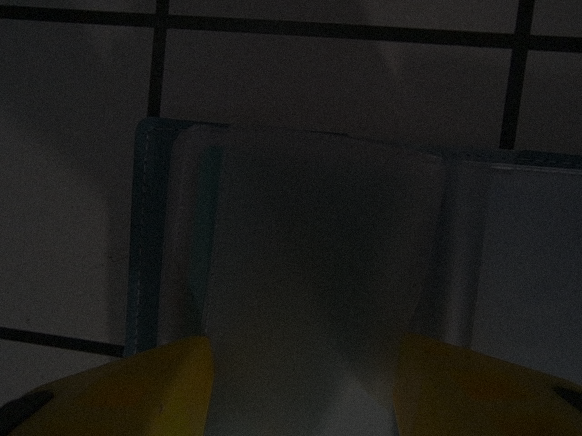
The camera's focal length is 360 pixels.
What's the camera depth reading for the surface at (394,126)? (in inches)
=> 3.9
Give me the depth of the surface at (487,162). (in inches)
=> 3.7
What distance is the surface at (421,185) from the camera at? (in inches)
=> 3.6
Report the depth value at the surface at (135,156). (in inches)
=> 4.1
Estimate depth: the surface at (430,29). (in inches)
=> 3.8
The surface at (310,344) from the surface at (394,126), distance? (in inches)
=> 2.5
